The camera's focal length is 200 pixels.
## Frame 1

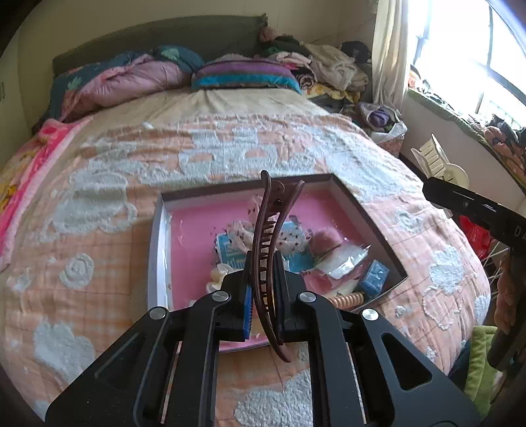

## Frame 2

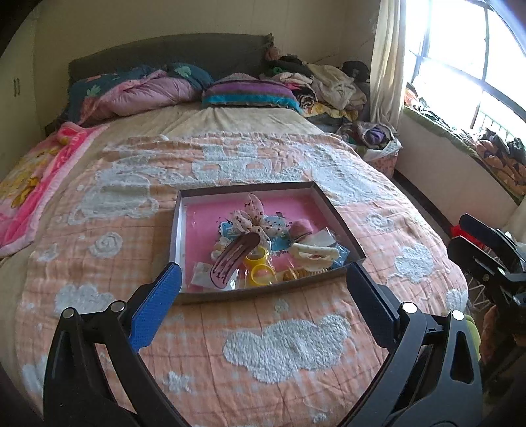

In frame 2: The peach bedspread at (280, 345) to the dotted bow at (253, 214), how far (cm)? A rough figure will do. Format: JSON {"estimate_cm": 22}
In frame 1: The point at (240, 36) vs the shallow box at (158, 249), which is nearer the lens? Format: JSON {"estimate": "shallow box at (158, 249)"}
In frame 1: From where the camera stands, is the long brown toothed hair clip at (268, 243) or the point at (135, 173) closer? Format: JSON {"estimate": "long brown toothed hair clip at (268, 243)"}
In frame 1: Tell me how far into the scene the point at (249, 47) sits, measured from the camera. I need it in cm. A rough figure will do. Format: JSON {"estimate_cm": 142}
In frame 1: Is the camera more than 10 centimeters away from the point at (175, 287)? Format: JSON {"estimate": true}
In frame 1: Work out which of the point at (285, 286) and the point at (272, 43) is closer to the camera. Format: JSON {"estimate": "point at (285, 286)"}
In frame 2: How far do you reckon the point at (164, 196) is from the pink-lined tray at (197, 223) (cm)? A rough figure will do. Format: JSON {"estimate_cm": 13}
